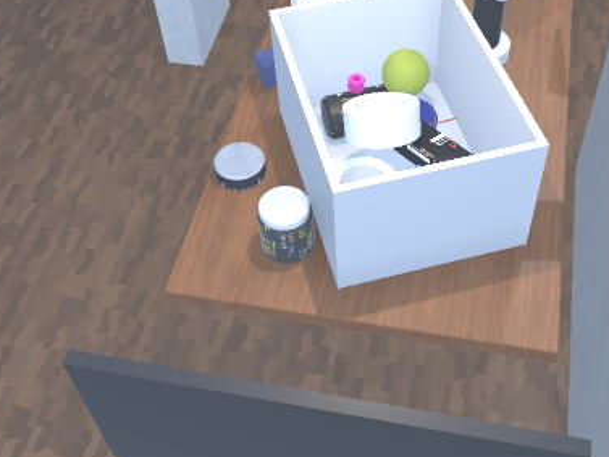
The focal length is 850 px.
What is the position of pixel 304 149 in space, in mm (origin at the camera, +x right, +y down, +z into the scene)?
(0, -121, 1299)

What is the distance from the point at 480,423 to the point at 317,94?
743 mm

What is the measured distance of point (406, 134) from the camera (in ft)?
4.054

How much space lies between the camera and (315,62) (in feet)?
4.730

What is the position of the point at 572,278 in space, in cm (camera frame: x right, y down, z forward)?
(73.2, 13.6, 232.1)

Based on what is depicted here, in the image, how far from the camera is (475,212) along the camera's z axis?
1.214 metres

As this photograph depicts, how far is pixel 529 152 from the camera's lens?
1.139m

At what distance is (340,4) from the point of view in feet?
4.463

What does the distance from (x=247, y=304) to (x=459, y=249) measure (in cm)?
32.7

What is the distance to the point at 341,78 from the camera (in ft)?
4.868

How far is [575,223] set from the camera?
2403mm

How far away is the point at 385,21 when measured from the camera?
141.0 cm

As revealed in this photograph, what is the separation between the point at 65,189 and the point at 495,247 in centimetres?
169.9

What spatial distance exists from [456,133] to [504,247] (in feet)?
0.831

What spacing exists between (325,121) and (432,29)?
9.50 inches

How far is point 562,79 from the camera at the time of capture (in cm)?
153.1

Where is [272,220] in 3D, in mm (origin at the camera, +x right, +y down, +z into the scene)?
(-47, -12, 1243)
